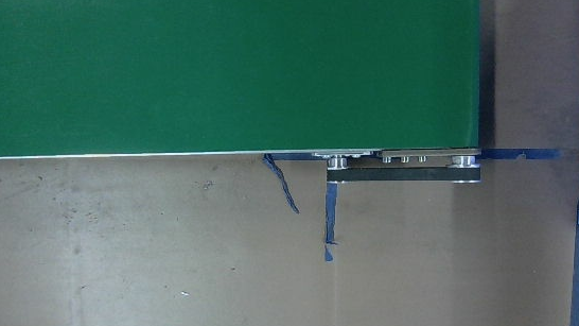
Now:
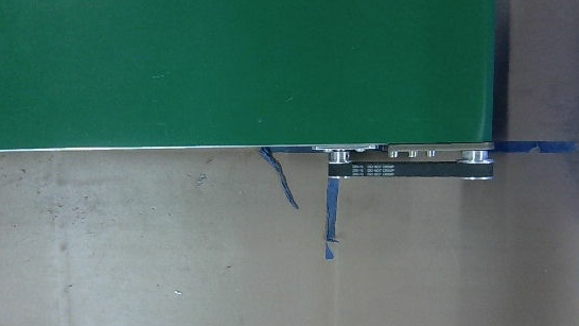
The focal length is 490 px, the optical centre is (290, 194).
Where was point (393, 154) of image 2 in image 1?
[387, 160]
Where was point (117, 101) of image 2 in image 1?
[130, 111]
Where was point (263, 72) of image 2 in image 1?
[265, 84]
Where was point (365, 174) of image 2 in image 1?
[361, 179]
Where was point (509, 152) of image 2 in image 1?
[497, 159]
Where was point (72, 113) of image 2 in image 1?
[89, 122]
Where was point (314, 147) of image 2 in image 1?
[314, 153]
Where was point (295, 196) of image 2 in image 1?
[296, 202]
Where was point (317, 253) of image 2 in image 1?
[317, 255]
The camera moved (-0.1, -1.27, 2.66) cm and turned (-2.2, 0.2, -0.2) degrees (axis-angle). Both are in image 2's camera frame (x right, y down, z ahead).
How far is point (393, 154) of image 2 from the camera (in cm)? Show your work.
Same point in image 1: (387, 160)
Lens distortion: small
Corrected for the turn = (387, 160) rotated by (2.2, -0.2, 0.2) degrees = (386, 141)
Shift in y = 141 - 154 = -13 px
Pixels from centre = 141 - 194 = -53 px
Depth = (focal length · move down - pixels from centre · move ahead) / shift = (490 · (-1.27) - (-53) · 2.66) / (-13) = (-622.3 - (-140.98)) / (-13) = -481.32 / (-13) = 37.0 cm
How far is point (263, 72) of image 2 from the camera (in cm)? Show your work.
Same point in image 1: (265, 84)
Lens distortion: small
Corrected for the turn = (265, 84) rotated by (2.2, -0.2, 0.2) degrees = (263, 64)
Shift in y = 64 - 72 = -8 px, too small to triangulate
Estimated depth ≈ 36.1 cm
